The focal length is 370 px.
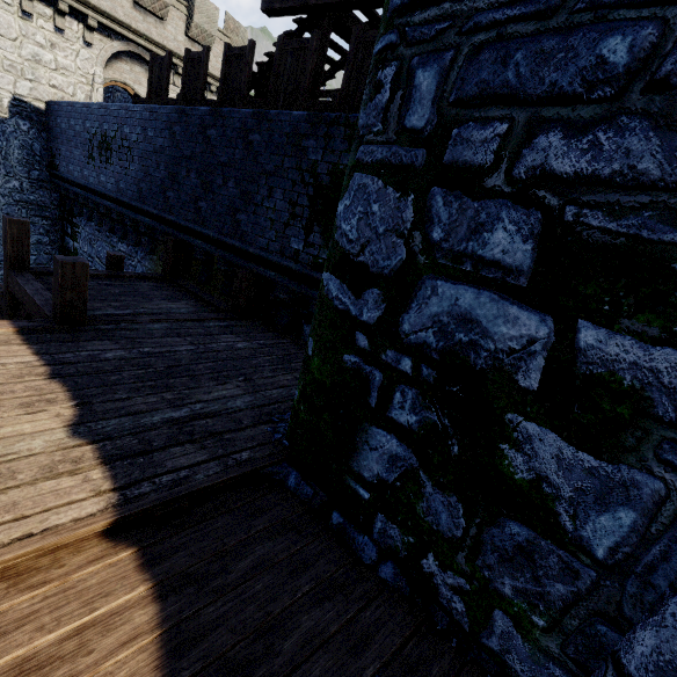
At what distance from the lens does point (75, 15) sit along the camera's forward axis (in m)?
14.4

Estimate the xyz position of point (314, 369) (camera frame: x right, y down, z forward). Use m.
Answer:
(-0.22, 0.28, 3.52)

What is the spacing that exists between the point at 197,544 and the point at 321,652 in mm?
1144

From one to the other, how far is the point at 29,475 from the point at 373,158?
11.9 feet

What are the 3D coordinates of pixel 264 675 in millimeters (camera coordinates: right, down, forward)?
(-416, 1914, 2178)

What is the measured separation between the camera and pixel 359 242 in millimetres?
3040

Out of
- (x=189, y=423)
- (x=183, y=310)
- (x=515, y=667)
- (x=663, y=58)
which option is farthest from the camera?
(x=183, y=310)

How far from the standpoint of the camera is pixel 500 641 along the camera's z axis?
94.9 inches

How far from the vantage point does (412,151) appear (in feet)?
8.67

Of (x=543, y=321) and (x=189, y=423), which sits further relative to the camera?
(x=189, y=423)

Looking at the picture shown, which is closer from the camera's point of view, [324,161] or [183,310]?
[324,161]

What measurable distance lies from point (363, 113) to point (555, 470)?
2.98 metres

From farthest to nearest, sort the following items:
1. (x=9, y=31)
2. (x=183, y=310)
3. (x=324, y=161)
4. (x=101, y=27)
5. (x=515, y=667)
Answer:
(x=101, y=27) > (x=9, y=31) > (x=183, y=310) > (x=324, y=161) > (x=515, y=667)

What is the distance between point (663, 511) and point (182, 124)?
10286 millimetres

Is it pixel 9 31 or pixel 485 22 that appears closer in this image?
pixel 485 22

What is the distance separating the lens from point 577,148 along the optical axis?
6.34 feet

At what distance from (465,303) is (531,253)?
0.49 metres

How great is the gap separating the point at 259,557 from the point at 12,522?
1.66m

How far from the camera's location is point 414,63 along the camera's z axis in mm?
2586

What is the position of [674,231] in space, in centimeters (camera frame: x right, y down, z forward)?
(158, -51, 169)

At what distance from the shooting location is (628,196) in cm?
179

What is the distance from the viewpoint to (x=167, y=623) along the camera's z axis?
232 cm

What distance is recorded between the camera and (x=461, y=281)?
8.00 feet
